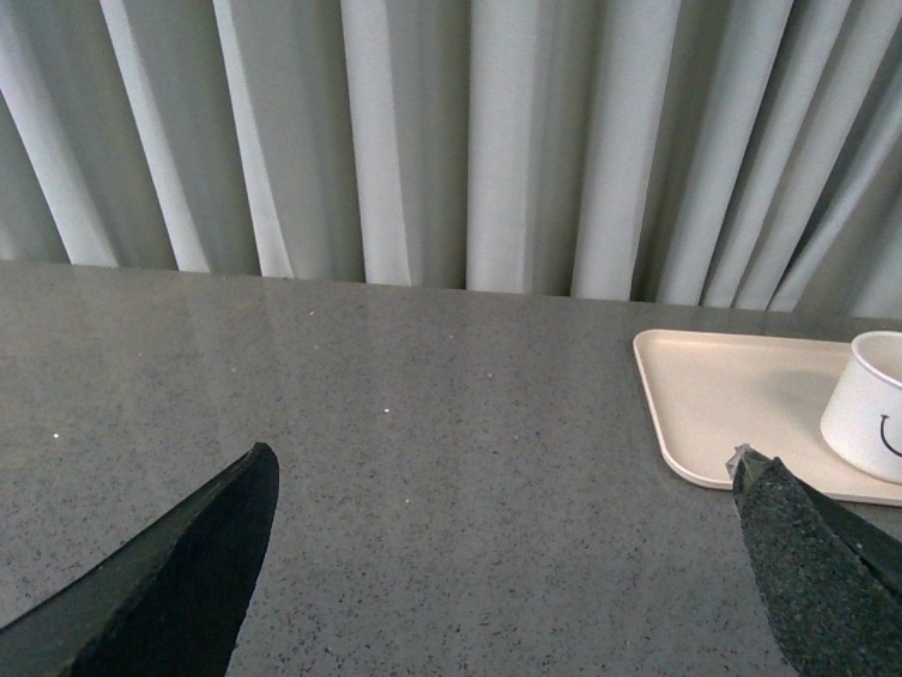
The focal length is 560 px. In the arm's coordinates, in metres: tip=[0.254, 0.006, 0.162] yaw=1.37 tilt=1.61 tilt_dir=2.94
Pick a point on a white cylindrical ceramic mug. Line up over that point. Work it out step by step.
White cylindrical ceramic mug: at (863, 416)
Spot straight below the gripper: below the picture
Error right in the picture ~ 0.302 m
Error up in the picture ~ 0.258 m
Picture right, in the arm's axes = (cos(yaw), sin(yaw)) = (cos(1.37), sin(1.37)) = (0.199, 0.980)
Picture up, in the arm's axes = (-sin(yaw), cos(yaw)) = (-0.980, 0.199)
Move = error right * picture right + error up * picture up = 0.302 * (0.199, 0.980) + 0.258 * (-0.980, 0.199) = (-0.193, 0.347) m
Goal = tip + move = (0.254, 0.006) + (-0.193, 0.347) = (0.061, 0.353) m
Length of the move = sqrt((-0.193)**2 + 0.347**2) = 0.397 m
Lined up before the move (within 0.02 m)? 0.397 >= 0.02, so no
